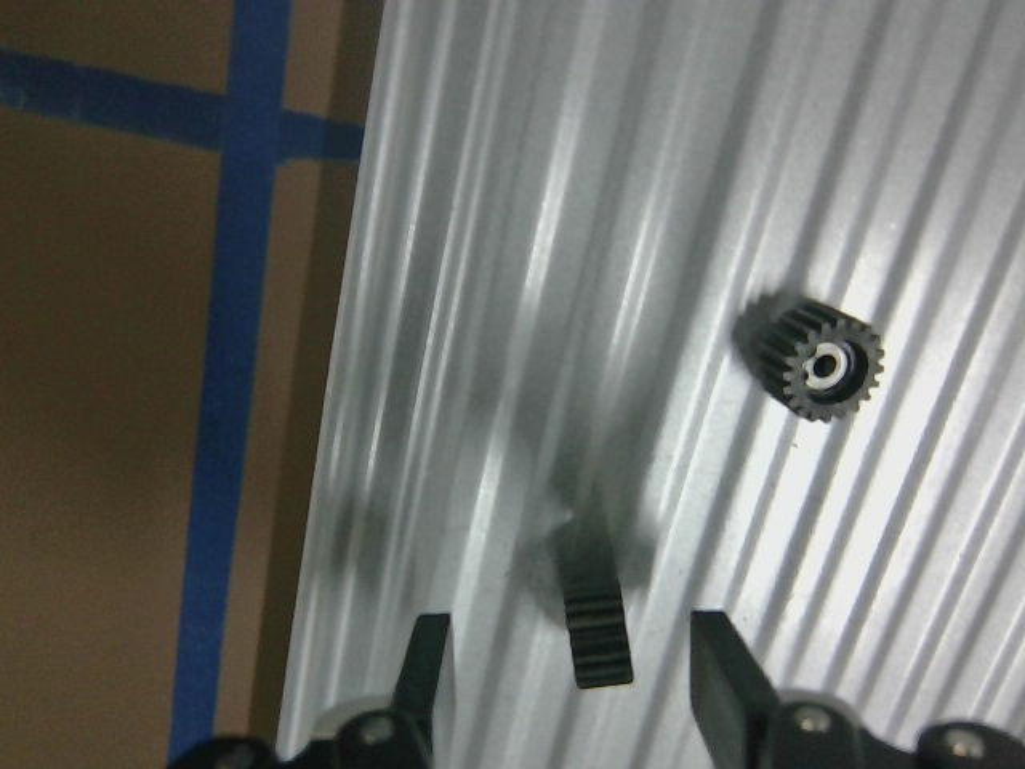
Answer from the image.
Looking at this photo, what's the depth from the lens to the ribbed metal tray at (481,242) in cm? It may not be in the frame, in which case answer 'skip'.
About 14.2 centimetres
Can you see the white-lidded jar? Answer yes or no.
No
